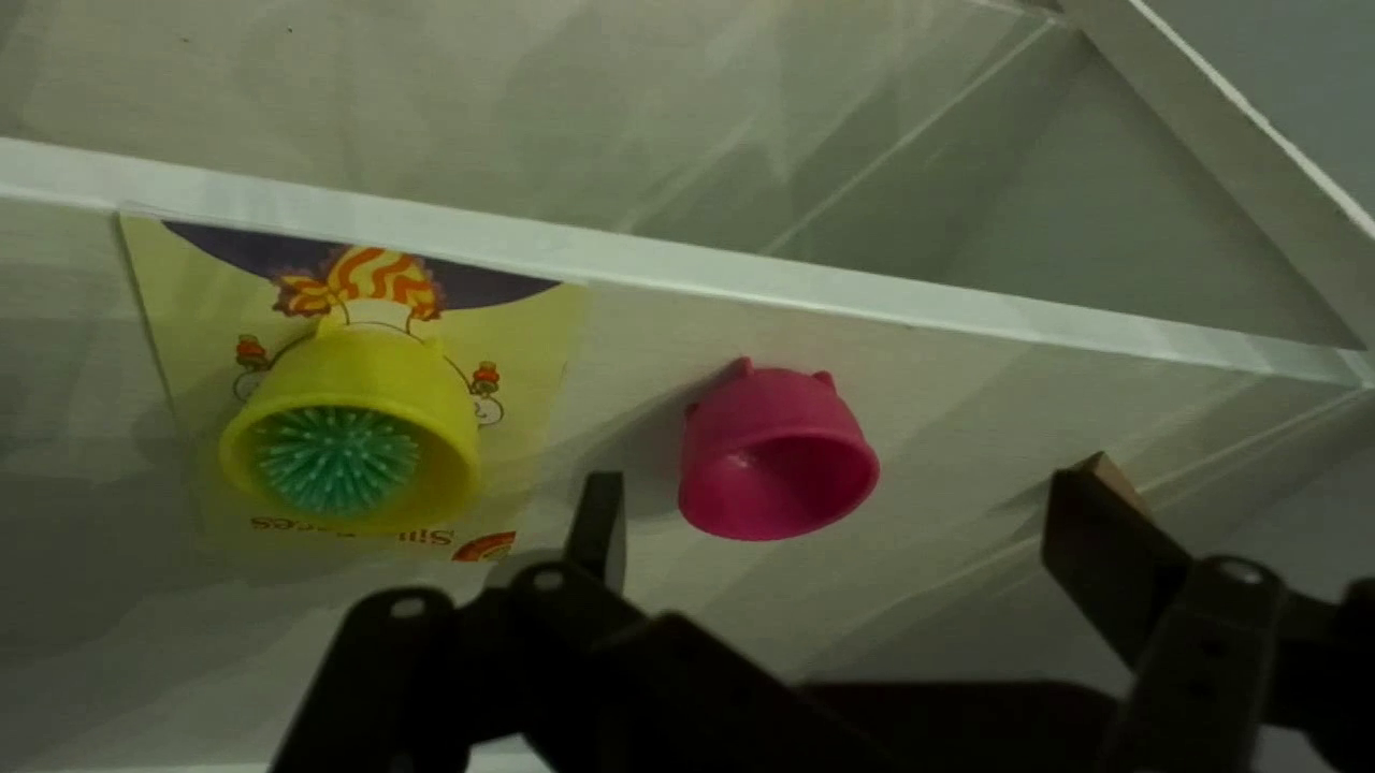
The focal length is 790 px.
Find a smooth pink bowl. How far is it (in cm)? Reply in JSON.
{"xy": [780, 463], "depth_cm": 24.3}
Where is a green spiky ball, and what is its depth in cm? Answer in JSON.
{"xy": [336, 452], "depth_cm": 19.1}
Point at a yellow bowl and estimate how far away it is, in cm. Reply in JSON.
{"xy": [360, 366], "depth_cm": 18.4}
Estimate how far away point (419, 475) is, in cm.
20.6
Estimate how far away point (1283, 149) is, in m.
0.33
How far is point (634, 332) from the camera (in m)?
0.22
